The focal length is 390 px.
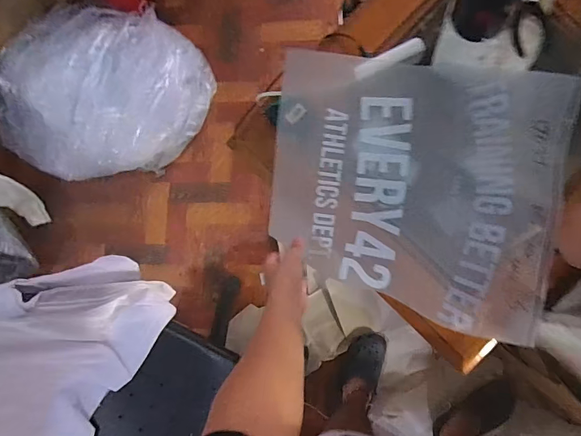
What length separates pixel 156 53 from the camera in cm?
134.0

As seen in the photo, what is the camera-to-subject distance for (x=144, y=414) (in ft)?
2.631

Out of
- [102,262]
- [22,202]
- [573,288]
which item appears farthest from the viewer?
[22,202]

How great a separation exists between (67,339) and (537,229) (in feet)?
2.822

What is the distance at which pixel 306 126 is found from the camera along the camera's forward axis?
686 mm

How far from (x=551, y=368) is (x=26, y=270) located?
151.0 centimetres

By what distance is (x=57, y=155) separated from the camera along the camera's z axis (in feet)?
4.443

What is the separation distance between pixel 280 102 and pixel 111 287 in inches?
17.03

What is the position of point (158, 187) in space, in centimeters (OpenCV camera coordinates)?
(-44.7, -9.6, 144.1)

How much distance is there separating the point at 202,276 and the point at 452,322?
3.113ft

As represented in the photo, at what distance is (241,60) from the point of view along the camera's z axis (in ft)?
4.825

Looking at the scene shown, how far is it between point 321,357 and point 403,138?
77.8 centimetres

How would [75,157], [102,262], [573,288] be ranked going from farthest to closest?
[75,157]
[102,262]
[573,288]

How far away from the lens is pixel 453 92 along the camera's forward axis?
630mm

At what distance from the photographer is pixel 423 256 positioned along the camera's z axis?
642mm

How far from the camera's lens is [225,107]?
1.427m

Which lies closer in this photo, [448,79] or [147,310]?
[448,79]

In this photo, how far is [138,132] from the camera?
1264 mm

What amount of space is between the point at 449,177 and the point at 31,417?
0.879 metres

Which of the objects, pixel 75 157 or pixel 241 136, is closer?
pixel 241 136

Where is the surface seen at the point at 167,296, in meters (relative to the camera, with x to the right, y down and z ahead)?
(-0.243, 0.164, 0.805)

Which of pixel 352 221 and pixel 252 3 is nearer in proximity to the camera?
pixel 352 221

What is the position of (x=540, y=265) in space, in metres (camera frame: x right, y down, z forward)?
(0.413, 0.079, 0.597)
